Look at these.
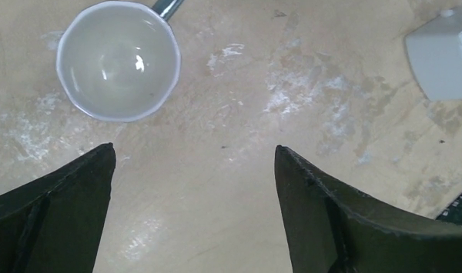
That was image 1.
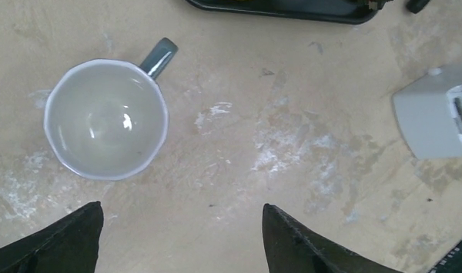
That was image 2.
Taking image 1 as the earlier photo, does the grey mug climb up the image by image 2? No.
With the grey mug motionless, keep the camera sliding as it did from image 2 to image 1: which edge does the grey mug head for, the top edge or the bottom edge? The top edge.
